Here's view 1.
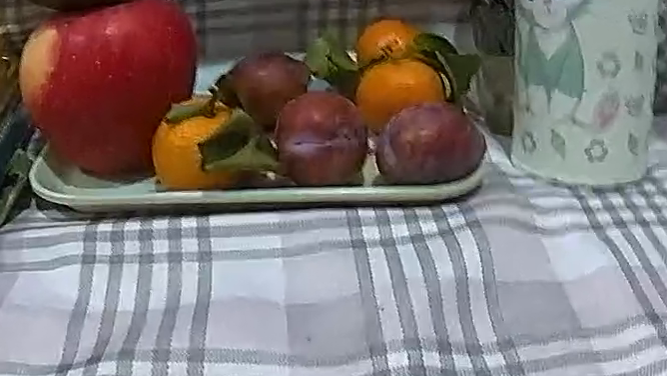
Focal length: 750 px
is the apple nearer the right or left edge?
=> left
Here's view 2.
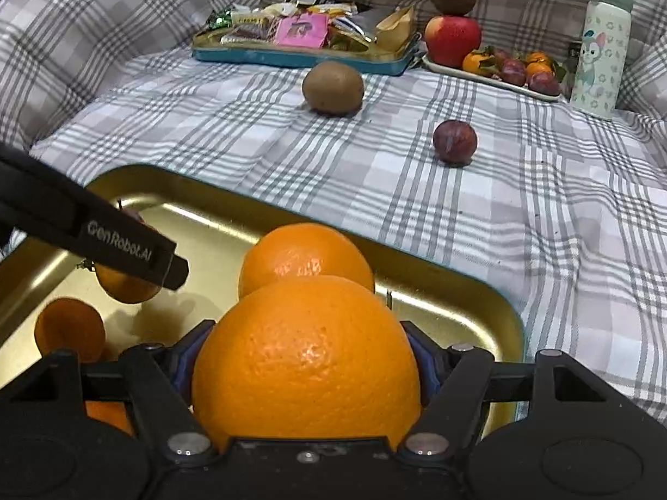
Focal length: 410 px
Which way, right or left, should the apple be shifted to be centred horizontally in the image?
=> left
